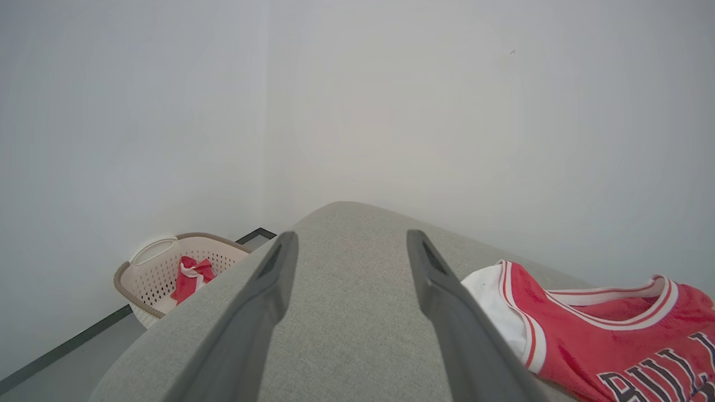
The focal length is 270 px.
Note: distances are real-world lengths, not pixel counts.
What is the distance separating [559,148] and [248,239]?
3.090ft

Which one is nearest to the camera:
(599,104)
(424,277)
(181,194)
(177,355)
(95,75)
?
(424,277)

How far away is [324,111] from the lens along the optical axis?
0.73 metres

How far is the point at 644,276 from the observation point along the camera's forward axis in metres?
0.58

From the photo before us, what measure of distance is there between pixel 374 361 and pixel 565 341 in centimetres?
19.7

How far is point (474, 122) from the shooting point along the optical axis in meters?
0.60

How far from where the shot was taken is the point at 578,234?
23.62 inches

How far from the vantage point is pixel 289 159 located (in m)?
0.84

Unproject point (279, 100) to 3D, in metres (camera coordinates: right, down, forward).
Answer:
(-0.224, -0.324, 0.785)

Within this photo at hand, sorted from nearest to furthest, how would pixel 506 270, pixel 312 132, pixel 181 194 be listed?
pixel 506 270, pixel 181 194, pixel 312 132

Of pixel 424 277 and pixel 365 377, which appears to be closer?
pixel 424 277

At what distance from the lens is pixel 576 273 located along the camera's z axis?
63.0 cm

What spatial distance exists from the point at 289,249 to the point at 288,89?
0.77m

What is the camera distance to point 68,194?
466 mm

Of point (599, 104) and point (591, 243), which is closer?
point (599, 104)

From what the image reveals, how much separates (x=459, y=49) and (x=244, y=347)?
2.184 ft

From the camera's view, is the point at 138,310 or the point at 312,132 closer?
the point at 138,310

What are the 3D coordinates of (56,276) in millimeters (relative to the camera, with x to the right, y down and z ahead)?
(-562, 118, 484)

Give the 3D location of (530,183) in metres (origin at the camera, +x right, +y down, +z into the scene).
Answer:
(0.384, -0.067, 0.602)

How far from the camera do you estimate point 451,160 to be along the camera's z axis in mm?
650

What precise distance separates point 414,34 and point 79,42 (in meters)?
0.61

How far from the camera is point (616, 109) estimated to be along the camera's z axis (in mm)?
495

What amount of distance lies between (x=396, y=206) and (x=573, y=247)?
0.42m
